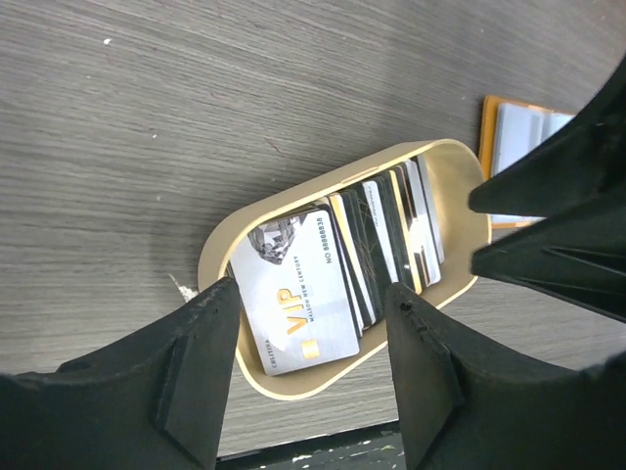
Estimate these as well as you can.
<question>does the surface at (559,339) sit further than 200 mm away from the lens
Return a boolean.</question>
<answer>true</answer>
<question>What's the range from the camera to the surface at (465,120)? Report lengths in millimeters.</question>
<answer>The surface at (465,120) sits about 314 mm away.</answer>
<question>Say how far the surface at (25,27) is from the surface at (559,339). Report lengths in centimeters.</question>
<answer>My estimate is 49.6 cm.</answer>
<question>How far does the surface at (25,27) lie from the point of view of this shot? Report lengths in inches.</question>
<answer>Maybe 6.9 in.</answer>
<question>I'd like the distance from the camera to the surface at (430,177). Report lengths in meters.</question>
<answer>That's 0.286 m.</answer>
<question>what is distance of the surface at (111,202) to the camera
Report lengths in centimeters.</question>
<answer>It's roughly 20.1 cm from the lens.</answer>
